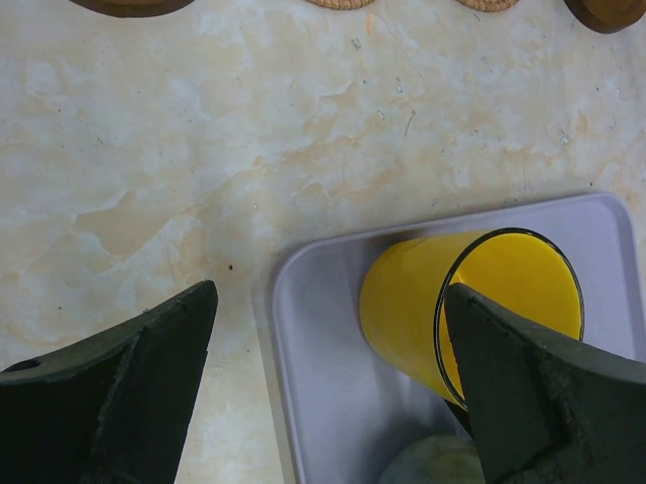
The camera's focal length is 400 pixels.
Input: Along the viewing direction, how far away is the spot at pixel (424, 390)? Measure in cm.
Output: Looks like 25.6 cm.
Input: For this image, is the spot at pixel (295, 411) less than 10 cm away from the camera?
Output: no
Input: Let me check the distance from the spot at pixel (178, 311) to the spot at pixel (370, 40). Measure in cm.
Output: roughly 21.7 cm
